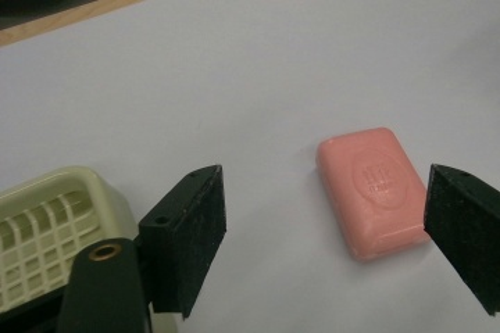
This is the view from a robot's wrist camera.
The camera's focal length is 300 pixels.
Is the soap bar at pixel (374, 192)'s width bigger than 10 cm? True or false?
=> False
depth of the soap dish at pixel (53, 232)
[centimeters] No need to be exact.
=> Depth: 17 cm.
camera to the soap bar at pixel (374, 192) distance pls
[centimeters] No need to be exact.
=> It's about 17 cm away.
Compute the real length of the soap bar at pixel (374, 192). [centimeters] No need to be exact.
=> I'd guess 8 cm.
